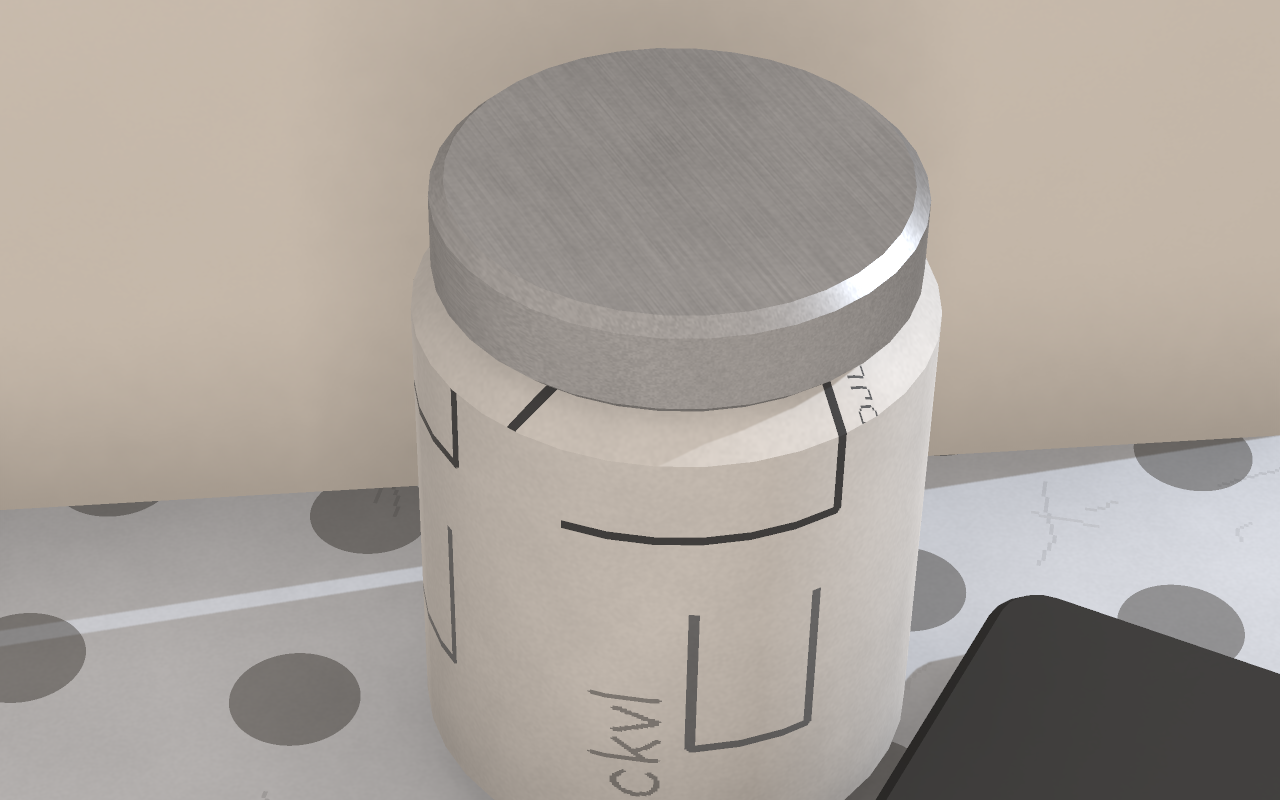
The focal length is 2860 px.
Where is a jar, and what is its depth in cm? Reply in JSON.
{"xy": [672, 430], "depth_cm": 35.7}
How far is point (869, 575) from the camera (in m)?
0.384
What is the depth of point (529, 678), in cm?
38.8
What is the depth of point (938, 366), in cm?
46.7
